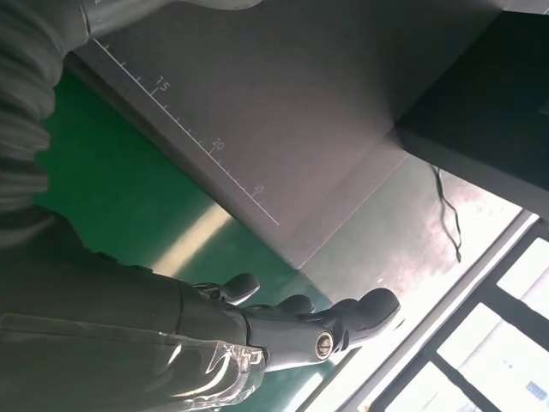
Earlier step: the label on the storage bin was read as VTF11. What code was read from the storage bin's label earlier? VTF11
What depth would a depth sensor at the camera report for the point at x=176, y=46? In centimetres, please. 21.3
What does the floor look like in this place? It is a shiny green floor that reflects light, with a paler area near the windows.
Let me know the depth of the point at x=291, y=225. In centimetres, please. 32.7
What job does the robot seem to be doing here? It isn't clear from this view, as the robotic hand is just held near a dark board with a printed scale and isn't visibly gripping anything.
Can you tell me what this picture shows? It shows a dark robotic arm and hand beside a dark flat surface with a white numbered scale, above a glossy green floor, with bright windows in the lower right corner.
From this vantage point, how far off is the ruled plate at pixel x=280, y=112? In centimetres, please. 26.7
